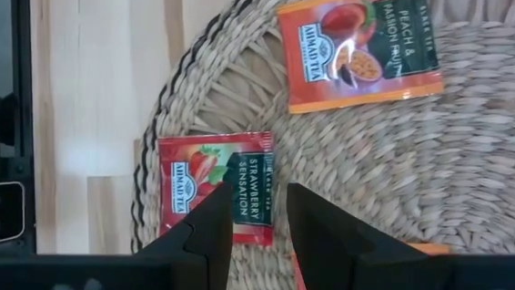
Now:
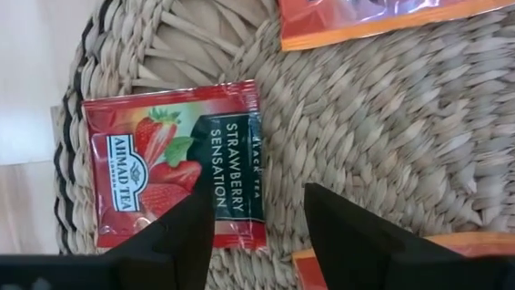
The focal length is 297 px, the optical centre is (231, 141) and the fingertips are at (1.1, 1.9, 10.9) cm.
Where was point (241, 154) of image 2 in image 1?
[258, 180]
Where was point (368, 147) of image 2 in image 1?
[345, 180]
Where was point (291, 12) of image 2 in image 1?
[295, 89]
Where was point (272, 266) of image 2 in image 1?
[277, 260]
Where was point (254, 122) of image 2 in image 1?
[268, 159]
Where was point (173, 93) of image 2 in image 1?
[216, 136]
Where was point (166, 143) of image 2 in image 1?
[209, 169]
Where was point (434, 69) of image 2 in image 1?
[392, 130]
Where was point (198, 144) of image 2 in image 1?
[231, 171]
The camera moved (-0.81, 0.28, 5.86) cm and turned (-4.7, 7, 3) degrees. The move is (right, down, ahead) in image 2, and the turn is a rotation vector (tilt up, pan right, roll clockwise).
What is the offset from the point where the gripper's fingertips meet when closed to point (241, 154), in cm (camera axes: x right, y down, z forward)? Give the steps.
In image 1: (258, 180)
Lens distortion: small
Without the rotation = (258, 180) rotated by (4.7, -7, -3) degrees = (223, 155)
Disparity in x = 223 - 241 = -18 px
Pixels from centre = 223 - 231 = -8 px
Depth = (focal length * move right - pixels from centre * move ahead) / disparity = (297 * (-0.81) - (-8) * 5.86) / (-18) = (-240.57 - (-46.88)) / (-18) = -193.69 / (-18) = 10.8 cm
Right of the camera = (x - centre x) * depth / focal length = (241 - 231) * 10.8 / 297 = 0.4 cm
Down from the camera = (y - centre y) * depth / focal length = (154 - 141) * 10.8 / 297 = 0.5 cm
Offset = (right, down, depth) - fingertips = (0.4, 0.5, 10.8) - (1.1, 1.9, 10.9) = (-0.7, -1.4, -0.1) cm
If I closed now, would that point be between the fingertips? maybe
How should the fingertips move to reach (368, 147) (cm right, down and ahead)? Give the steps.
In image 1: (345, 180)
Lens distortion: small
Without the rotation = (345, 180) rotated by (4.7, -7, -3) degrees = (306, 150)
Disparity in x = 306 - 368 = -62 px
Pixels from centre = 306 - 231 = 75 px
Depth = (focal length * move right - pixels from centre * move ahead) / disparity = (297 * (-0.81) - 75 * 5.86) / (-62) = (-240.57 - 439.5) / (-62) = -680.07 / (-62) = 11.0 cm
Right of the camera = (x - centre x) * depth / focal length = (368 - 231) * 11.0 / 297 = 5.1 cm
Down from the camera = (y - centre y) * depth / focal length = (147 - 141) * 11.0 / 297 = 0.2 cm
Offset = (right, down, depth) - fingertips = (5.1, 0.2, 11.0) - (1.1, 1.9, 10.9) = (4.0, -1.7, 0.1) cm
If I closed now, would that point be between the fingertips? maybe
